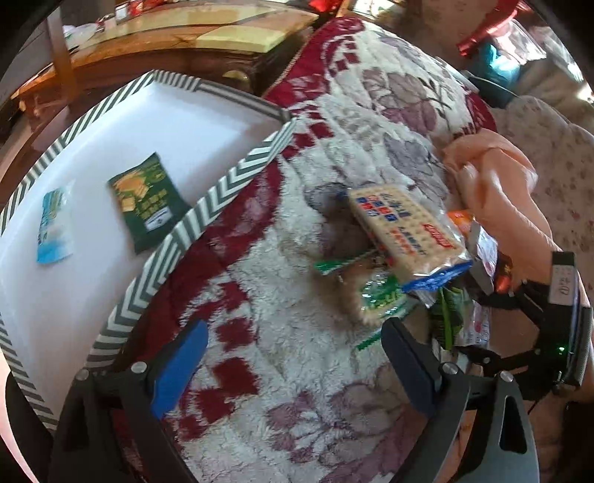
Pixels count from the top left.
[request] Distance of point (x=270, y=126) from the lens?
[reply] Approx. 7.6 inches
[request] Next: point (x=182, y=277) or point (x=483, y=226), which is closer to the camera?
[reply] Point (x=182, y=277)
[request] Estimate the camera's range to point (x=368, y=317).
[reply] Approx. 6.0 inches
[request] depth from camera for point (x=384, y=135)
[reply] Approx. 10.9 inches
[request] Tell me the distance between point (x=280, y=120) and point (x=384, y=135).
[reply] Approx. 6.9 inches
[request] Depth of point (x=280, y=120) from the viewer?
[reply] Approx. 7.3 inches
